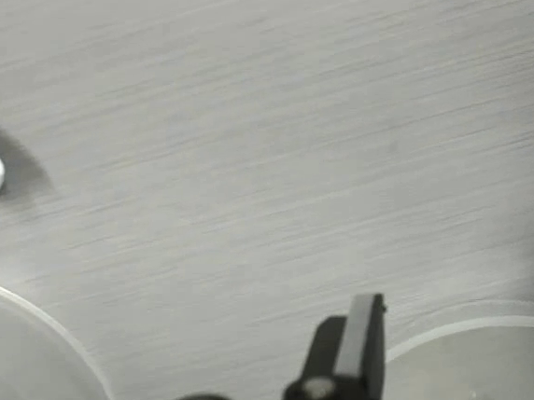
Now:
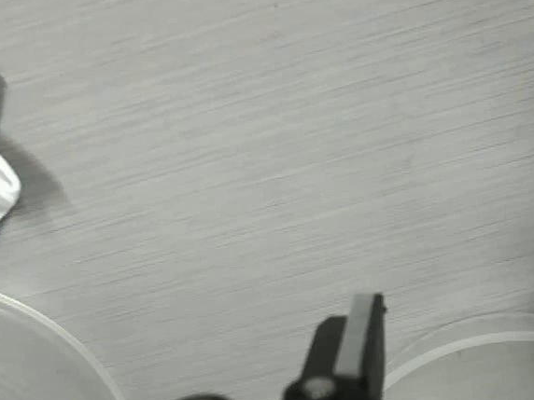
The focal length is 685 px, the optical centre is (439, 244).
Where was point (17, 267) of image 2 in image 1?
[2, 253]
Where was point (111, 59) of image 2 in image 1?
[95, 43]
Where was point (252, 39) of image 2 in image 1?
[236, 24]
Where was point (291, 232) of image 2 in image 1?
[277, 218]
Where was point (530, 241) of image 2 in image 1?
[516, 227]
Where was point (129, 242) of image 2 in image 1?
[114, 229]
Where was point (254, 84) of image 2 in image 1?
[238, 69]
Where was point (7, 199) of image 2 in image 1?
out of view
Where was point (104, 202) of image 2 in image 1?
[89, 188]
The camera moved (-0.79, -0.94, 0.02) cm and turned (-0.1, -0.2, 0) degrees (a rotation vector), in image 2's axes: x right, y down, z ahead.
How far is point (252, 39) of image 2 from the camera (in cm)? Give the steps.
In image 1: (236, 24)
Lens distortion: small
Corrected for the turn = (236, 24) rotated by (0.1, 0.2, 0) degrees = (238, 23)
Disparity in y = 23 − 39 = -16 px
Pixels from centre = 23 − 244 = -221 px
Depth = (focal length × move down − pixels from centre × move ahead) ÷ disparity = (685 × (-0.94) − (-221) × 0.02) ÷ (-16) = (-643.9 − (-4.42)) ÷ (-16) = -639.48 ÷ (-16) = 40.0 cm
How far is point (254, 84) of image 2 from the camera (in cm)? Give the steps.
In image 1: (238, 69)
Lens distortion: small
Corrected for the turn = (238, 69) rotated by (0.1, 0.2, 0) degrees = (241, 68)
Disparity in y = 68 − 84 = -16 px
Pixels from centre = 68 − 244 = -176 px
Depth = (focal length × move down − pixels from centre × move ahead) ÷ disparity = (685 × (-0.94) − (-176) × 0.02) ÷ (-16) = (-643.9 − (-3.52)) ÷ (-16) = -640.38 ÷ (-16) = 40.0 cm
